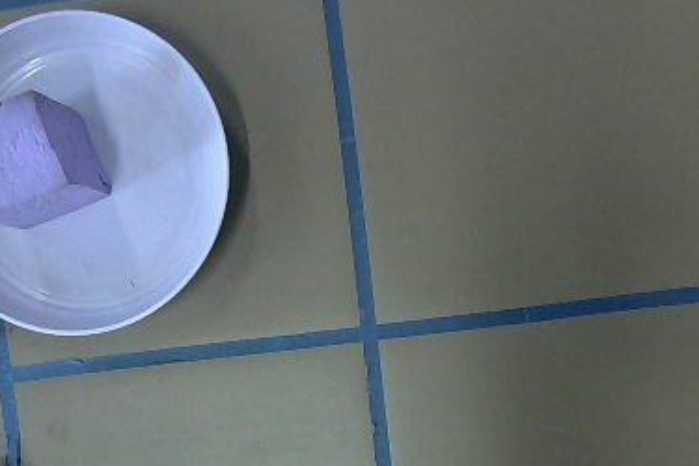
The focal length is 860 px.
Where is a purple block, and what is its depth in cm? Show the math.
Pixel: (27, 161)
Edges: (1, 103), (48, 219)
Size in pixels = √((48 - 1)² + (219 - 103)²) = 125 px
Real size ≈ 7.3 cm
Depth = focal length · real size / size in pixels = 860 · 7.3 / 125 = 50.2 cm
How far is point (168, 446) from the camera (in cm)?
55.4
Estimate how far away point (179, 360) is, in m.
0.552
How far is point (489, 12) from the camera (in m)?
0.532
